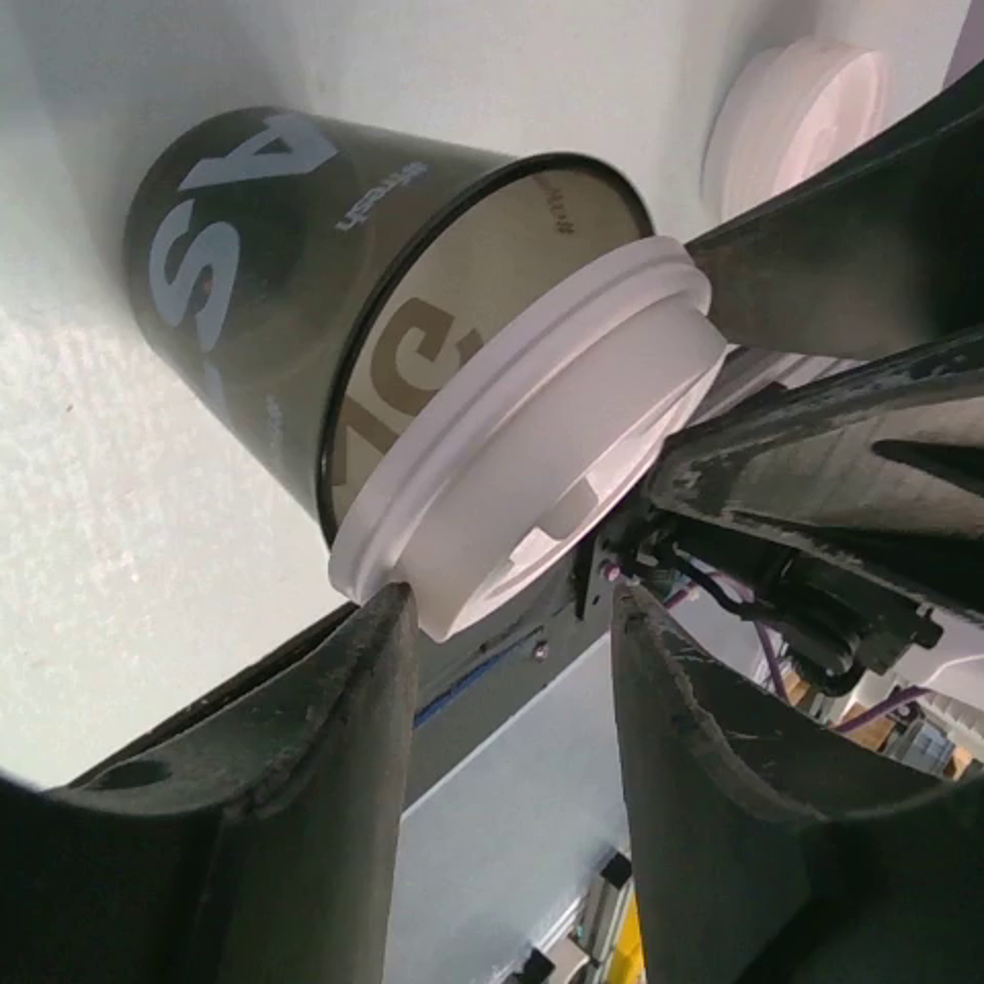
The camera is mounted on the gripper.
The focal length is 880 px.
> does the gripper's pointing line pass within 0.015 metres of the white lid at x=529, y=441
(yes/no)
No
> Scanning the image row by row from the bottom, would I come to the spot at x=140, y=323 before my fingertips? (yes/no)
No
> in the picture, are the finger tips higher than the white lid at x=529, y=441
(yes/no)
No
